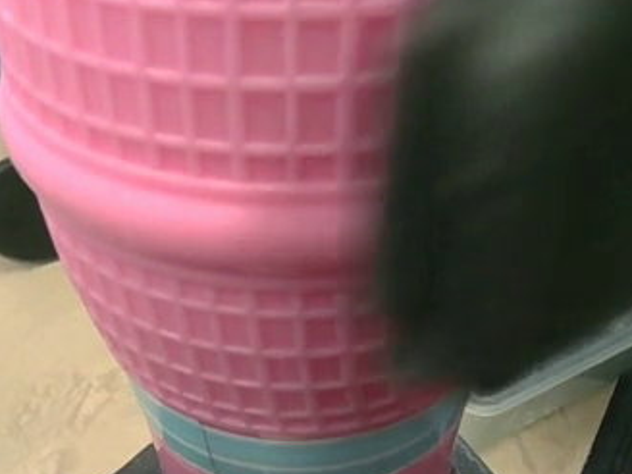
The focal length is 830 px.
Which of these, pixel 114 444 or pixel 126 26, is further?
pixel 114 444

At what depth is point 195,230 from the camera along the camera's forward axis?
6.3cm

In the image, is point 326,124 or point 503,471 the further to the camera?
point 503,471

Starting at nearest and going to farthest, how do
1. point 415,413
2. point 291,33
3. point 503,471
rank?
point 291,33 → point 415,413 → point 503,471

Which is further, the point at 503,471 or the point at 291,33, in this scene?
the point at 503,471

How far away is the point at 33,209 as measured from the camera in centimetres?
71.5

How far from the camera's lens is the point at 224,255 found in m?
0.063

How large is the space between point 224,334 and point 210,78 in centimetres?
2.3

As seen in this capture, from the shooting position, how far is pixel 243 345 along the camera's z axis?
0.231ft

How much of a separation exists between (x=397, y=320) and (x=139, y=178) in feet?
0.075

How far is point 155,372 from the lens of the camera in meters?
0.077

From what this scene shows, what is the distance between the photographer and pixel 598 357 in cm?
54.7

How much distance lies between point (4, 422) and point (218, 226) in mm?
663

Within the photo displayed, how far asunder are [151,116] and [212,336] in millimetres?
20

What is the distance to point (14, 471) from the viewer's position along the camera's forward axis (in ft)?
2.088

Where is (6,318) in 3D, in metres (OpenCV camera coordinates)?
(-0.264, 0.071, 0.724)

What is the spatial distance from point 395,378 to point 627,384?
64.5cm

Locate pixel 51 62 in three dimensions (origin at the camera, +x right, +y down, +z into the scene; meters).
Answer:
(-0.019, -0.013, 0.062)

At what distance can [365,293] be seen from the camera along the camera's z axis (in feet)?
0.218

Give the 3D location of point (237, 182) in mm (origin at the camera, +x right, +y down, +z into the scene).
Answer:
(-6, -4, 61)

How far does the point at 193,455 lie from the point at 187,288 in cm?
2.6

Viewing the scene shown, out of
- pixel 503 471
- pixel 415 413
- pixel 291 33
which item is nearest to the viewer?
pixel 291 33

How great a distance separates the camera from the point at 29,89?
0.214 ft
